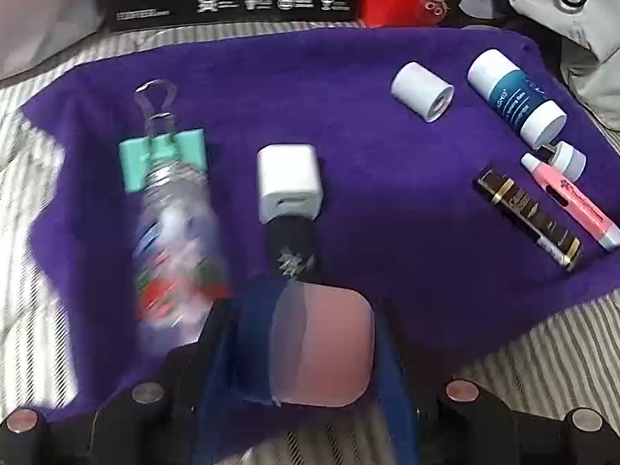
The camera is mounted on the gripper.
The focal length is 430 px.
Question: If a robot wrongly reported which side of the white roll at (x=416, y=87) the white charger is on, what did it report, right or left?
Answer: Right

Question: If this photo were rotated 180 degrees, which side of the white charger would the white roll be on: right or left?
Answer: Left

